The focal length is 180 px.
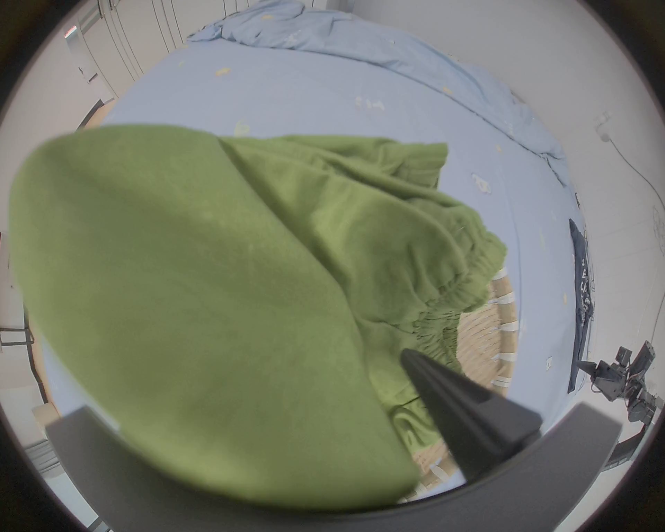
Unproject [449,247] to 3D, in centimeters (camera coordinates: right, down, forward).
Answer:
(6.5, -1.0, 8.9)

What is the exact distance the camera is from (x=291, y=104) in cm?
19.7

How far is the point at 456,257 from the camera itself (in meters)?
0.090

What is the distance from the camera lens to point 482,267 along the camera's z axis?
0.101 meters

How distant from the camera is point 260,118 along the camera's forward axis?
18.6 cm

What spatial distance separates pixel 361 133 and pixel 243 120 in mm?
160

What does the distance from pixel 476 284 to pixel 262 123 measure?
0.286 m

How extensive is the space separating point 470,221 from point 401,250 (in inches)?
2.02

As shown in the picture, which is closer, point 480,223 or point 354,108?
point 480,223

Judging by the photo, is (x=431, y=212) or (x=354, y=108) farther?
(x=354, y=108)

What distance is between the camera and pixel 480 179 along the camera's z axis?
0.233 metres

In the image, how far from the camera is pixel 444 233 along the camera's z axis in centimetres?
8.7

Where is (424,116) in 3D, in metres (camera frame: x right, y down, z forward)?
(0.165, -0.268, 0.239)

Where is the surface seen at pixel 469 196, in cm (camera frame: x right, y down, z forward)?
(20.7, -10.4, 21.9)

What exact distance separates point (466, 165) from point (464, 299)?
10.47 inches

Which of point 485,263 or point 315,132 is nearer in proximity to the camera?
point 485,263

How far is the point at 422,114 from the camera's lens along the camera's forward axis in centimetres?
23.9

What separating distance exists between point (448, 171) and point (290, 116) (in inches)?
9.35

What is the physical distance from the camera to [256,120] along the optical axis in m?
0.185

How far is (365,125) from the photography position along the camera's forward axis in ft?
0.682
